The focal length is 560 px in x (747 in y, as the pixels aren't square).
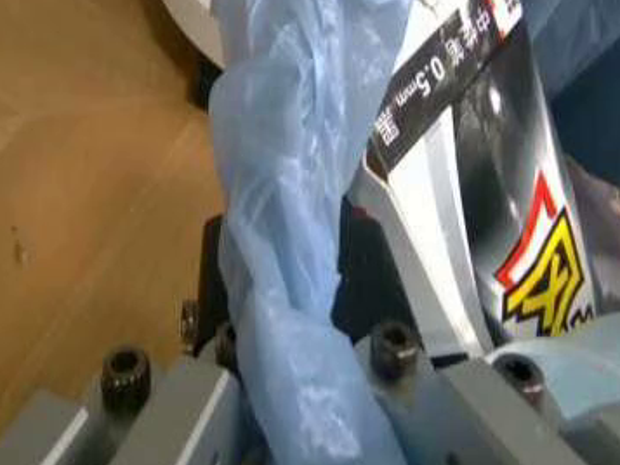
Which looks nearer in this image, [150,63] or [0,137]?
[0,137]

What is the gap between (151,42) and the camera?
64.3 cm

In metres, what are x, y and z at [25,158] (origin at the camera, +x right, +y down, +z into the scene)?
(-0.291, -0.056, 0.548)

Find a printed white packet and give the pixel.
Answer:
[468, 162]

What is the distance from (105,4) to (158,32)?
0.072m

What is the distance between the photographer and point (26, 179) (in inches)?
21.24

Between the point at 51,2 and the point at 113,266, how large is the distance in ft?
0.922

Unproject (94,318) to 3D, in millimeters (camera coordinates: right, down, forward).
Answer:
(-197, 59, 503)

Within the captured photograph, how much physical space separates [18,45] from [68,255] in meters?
0.217

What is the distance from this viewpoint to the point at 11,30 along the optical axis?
608 mm

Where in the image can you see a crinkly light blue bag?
[294,285]

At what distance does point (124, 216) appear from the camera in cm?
55.0

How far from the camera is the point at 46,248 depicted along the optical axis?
51.7 centimetres

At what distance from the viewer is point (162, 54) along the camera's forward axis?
2.096 feet

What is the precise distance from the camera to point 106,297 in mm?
514

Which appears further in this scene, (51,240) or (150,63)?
(150,63)

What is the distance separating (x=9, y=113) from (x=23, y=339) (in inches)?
7.74

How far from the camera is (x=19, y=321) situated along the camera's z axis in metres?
0.486
